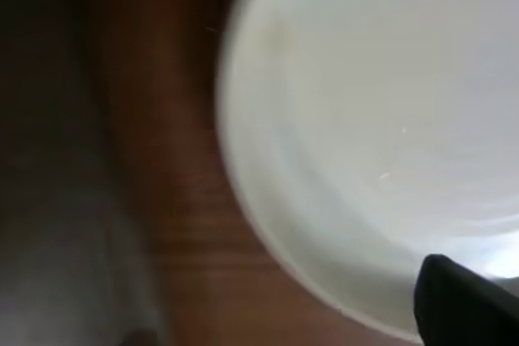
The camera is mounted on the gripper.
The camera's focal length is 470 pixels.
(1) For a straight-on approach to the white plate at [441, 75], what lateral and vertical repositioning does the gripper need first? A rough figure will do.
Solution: 9 cm right and 1 cm up
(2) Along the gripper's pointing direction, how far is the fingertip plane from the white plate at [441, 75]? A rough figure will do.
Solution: 9 cm
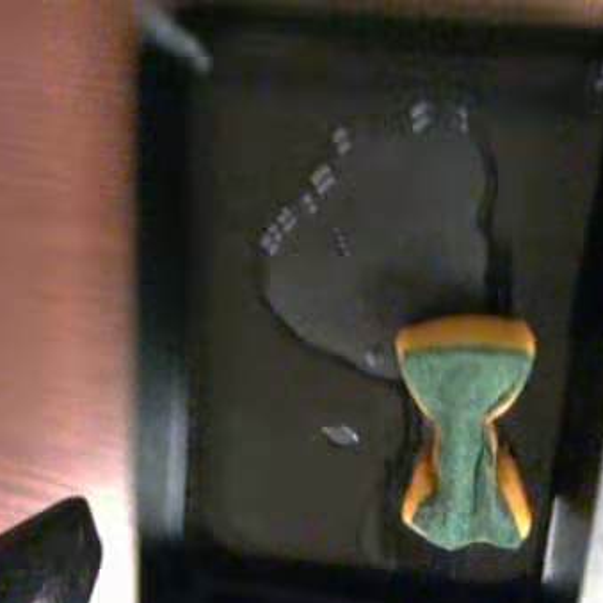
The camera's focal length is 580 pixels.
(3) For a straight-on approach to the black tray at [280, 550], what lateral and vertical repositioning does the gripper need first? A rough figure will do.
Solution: 5 cm left and 15 cm down
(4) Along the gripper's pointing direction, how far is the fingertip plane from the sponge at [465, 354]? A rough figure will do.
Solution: 12 cm
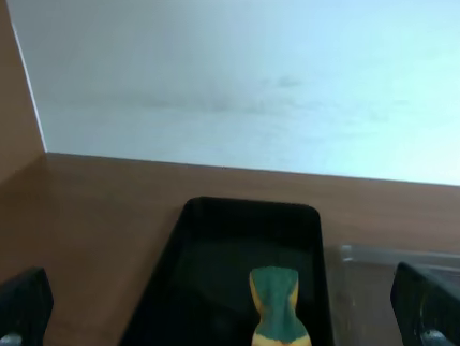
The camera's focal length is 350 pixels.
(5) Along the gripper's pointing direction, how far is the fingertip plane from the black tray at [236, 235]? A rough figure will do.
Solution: 32 cm
